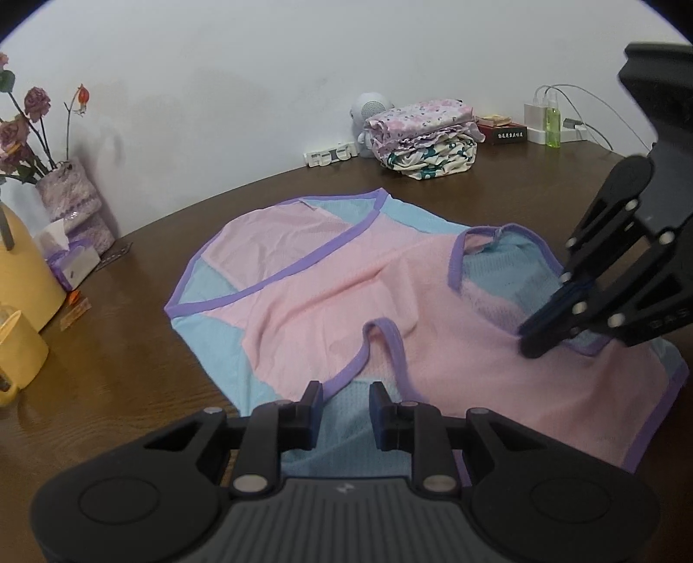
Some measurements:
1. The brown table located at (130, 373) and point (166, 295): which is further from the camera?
point (166, 295)
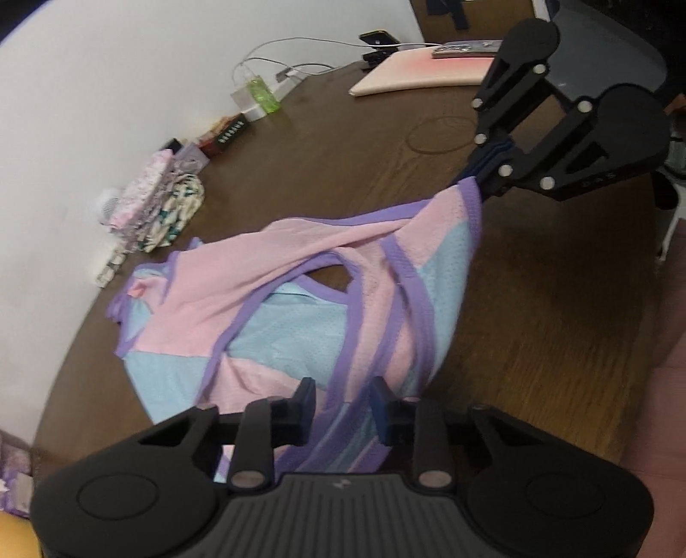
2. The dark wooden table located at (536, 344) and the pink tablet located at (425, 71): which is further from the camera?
the pink tablet
